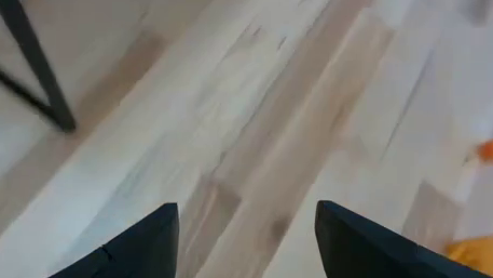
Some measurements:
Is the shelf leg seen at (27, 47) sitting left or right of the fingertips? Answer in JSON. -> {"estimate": "left"}
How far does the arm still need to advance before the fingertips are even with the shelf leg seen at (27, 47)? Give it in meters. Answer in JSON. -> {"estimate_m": 0.087}
